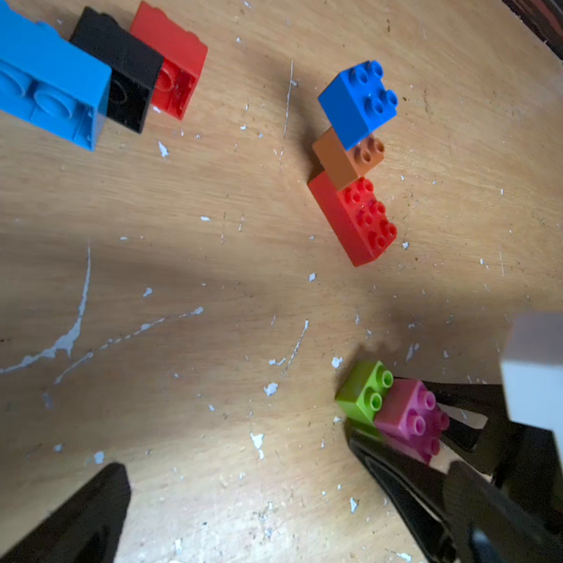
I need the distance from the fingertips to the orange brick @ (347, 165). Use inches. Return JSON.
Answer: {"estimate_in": 6.3}
